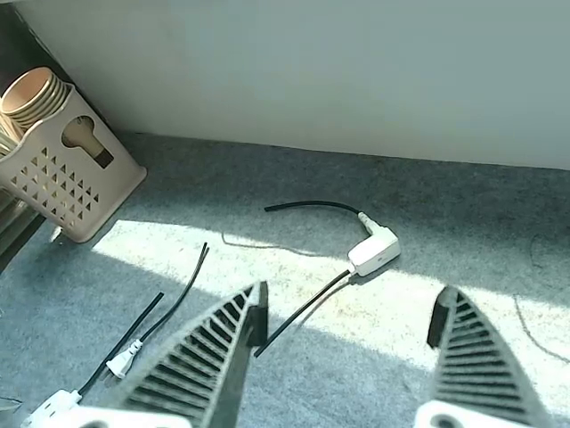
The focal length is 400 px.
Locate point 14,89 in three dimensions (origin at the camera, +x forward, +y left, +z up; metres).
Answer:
(0.469, 0.327, 0.145)

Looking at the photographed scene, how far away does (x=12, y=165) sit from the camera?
0.44m

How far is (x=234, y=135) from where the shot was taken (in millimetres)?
554

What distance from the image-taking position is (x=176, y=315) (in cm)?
43.7

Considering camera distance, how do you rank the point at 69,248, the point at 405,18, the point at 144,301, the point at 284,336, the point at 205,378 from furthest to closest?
the point at 69,248 → the point at 144,301 → the point at 284,336 → the point at 405,18 → the point at 205,378

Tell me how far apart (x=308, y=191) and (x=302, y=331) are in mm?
166

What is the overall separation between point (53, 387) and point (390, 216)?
40.5cm

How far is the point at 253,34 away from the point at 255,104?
99 mm

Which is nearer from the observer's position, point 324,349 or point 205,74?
point 324,349

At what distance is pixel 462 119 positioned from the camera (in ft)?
1.28

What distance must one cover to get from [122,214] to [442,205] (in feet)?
1.36

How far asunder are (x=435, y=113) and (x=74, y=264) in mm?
477

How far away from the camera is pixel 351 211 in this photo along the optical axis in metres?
0.44

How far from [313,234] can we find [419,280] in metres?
0.12

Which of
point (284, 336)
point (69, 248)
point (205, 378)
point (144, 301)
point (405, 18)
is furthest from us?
point (69, 248)

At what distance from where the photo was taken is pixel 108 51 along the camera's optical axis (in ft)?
1.69

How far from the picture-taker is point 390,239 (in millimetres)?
377

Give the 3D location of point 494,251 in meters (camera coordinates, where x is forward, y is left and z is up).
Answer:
(0.370, -0.183, -0.035)

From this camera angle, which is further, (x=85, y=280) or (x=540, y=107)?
(x=85, y=280)

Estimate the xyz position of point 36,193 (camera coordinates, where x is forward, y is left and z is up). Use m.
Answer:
(0.476, 0.304, 0.025)

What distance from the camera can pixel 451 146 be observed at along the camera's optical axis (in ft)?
1.39

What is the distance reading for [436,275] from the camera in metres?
0.37
